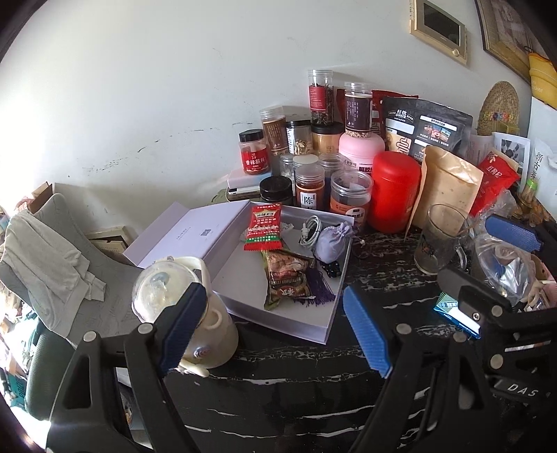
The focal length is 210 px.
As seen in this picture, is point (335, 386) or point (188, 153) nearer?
point (335, 386)

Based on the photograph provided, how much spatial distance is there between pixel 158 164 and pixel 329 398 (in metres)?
0.784

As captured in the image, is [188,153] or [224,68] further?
[188,153]

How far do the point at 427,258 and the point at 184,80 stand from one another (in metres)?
0.754

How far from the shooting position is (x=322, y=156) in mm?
502

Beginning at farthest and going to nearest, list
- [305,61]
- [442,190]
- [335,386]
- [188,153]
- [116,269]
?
[116,269], [188,153], [305,61], [442,190], [335,386]

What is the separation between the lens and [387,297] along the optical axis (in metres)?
0.348

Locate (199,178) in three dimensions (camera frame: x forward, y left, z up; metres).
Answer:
(0.683, 0.259, 0.157)

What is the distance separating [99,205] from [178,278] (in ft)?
2.884

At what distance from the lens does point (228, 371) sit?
279mm

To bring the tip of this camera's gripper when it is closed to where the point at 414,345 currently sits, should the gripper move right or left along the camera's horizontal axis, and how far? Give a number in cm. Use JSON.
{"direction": "right", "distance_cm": 5.4}

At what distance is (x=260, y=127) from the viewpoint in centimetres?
57.7

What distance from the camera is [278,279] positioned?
0.353m

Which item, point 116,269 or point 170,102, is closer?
point 170,102

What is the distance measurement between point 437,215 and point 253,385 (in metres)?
0.456

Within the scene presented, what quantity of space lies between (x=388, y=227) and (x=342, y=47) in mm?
493

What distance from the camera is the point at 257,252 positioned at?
1.538 feet

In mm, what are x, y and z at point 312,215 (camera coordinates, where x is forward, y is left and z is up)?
(475, -82, 21)

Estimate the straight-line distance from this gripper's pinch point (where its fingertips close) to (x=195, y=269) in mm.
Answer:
176

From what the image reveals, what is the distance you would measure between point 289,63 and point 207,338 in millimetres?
621

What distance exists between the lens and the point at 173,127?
0.563 metres

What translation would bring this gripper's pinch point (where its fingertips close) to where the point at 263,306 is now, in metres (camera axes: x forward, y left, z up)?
(0.236, 0.022, -0.111)

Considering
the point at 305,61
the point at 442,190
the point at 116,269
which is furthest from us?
the point at 116,269

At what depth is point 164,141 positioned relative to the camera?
58.9cm

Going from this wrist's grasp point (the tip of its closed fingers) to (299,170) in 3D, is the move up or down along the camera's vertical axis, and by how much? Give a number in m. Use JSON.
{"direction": "up", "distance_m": 0.157}

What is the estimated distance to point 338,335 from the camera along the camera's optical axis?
1.017ft

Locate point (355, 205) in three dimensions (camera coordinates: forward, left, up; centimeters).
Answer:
(42.8, -16.8, 4.2)
